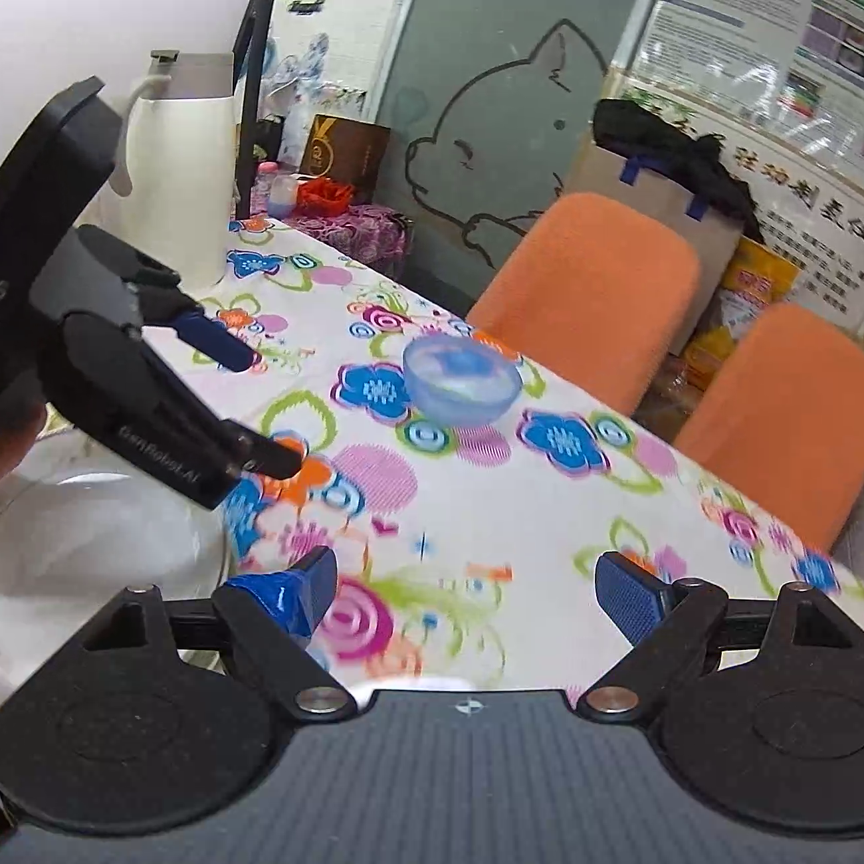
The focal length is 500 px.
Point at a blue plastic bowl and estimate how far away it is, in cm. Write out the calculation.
Position in the image: (454, 364)
Endpoints: (405, 380), (521, 380)
Apparent size = 521 - 405 = 116 px
Actual size ≈ 9.4 cm
Depth = focal length × actual size / apparent size = 500 × 9.4 / 116 = 40.5 cm
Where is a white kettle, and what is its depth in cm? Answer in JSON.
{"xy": [166, 199], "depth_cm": 35.2}
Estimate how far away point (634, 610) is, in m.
0.106
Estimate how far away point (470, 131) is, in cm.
135.1
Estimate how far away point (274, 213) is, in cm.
128.1
